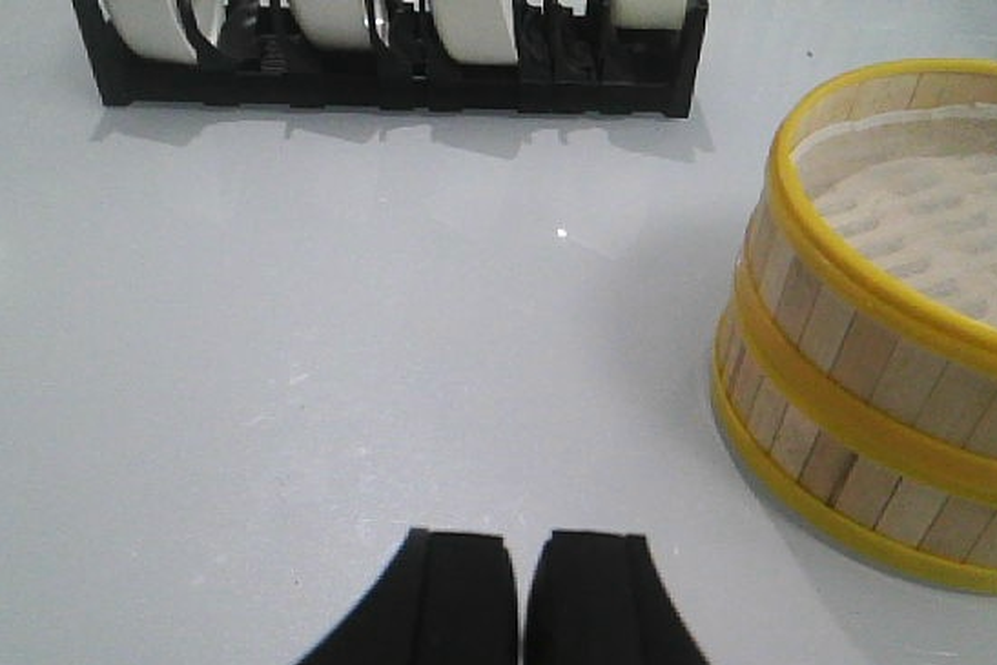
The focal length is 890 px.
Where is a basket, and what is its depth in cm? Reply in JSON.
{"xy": [910, 354], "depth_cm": 31.4}
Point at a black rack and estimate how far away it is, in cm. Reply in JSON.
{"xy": [582, 64], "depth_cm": 63.3}
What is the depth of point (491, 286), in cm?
49.7
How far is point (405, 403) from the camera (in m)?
0.43
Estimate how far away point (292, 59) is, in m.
0.61
